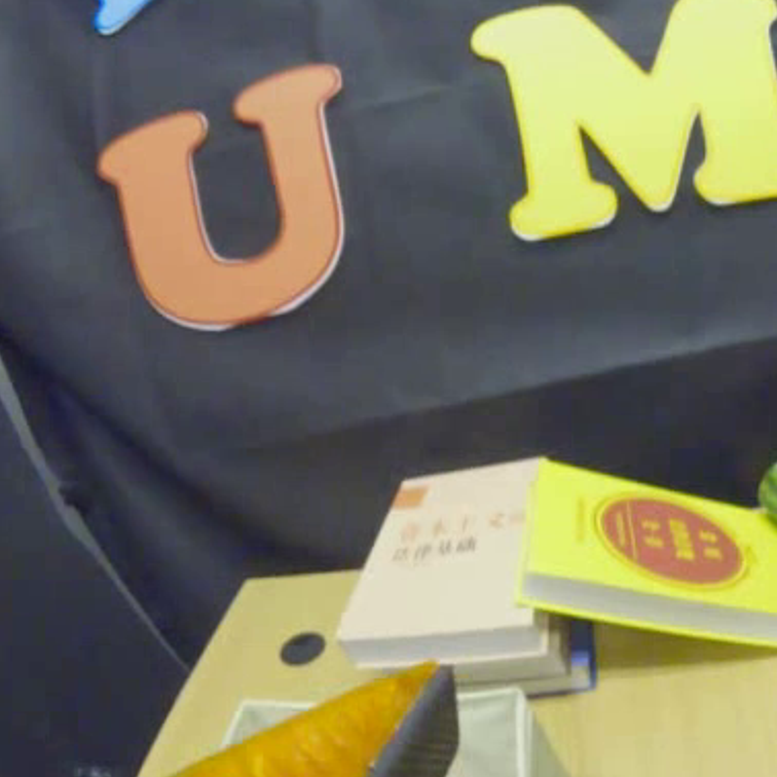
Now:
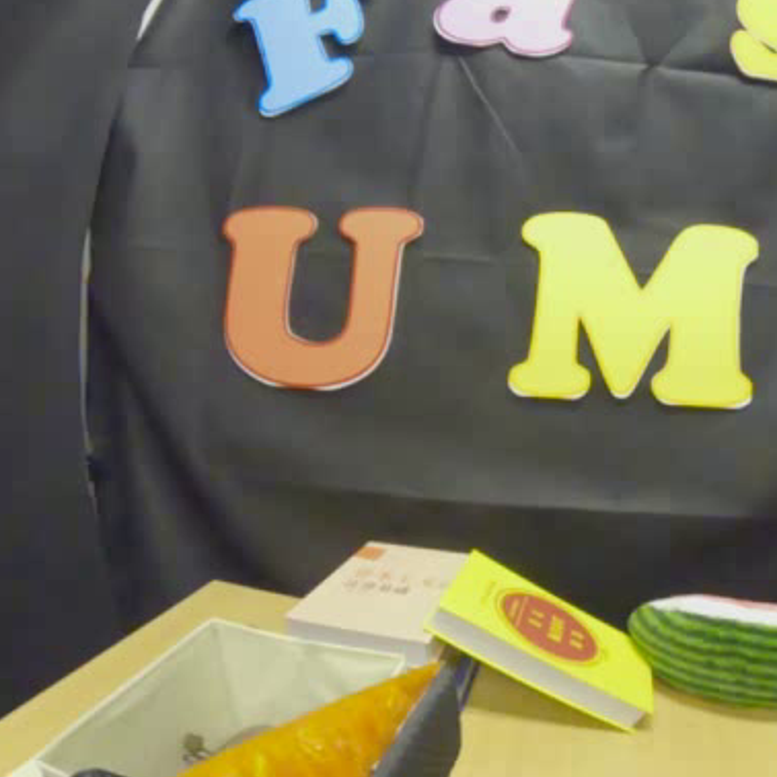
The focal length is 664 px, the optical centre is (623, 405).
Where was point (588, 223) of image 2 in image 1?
[555, 14]
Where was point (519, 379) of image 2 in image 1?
[524, 220]
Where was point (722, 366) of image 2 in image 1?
[776, 144]
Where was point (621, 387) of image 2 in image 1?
[658, 196]
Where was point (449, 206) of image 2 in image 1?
[366, 44]
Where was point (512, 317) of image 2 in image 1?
[491, 148]
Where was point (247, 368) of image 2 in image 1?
[183, 319]
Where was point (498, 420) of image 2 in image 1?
[512, 278]
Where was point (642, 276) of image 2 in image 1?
[643, 59]
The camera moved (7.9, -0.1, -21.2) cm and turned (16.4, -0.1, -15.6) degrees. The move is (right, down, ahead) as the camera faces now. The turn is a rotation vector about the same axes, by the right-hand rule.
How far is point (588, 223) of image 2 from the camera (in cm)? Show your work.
In image 1: (555, 14)
Lens distortion: too large to triangulate
Estimated depth: about 90.4 cm
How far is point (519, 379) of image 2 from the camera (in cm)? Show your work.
In image 1: (524, 220)
Lens distortion: too large to triangulate
Estimated depth: about 91.8 cm
